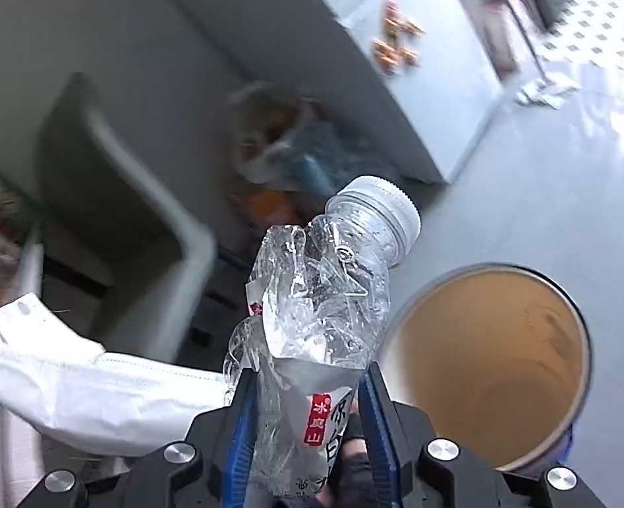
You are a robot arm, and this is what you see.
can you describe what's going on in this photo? a gripper is holding a crushed clear plastic bottle near an open round bin. there's a grey chair on the left, and some bags and clutter sit on the floor beside a pale cabinet-like block. someone's white sleeve or cloth also reaches in from the left.
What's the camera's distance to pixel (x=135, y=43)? approx. 1004 mm
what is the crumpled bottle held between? it's held between the two jaws of the gripper.
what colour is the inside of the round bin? the inside of the bin is tan brown.
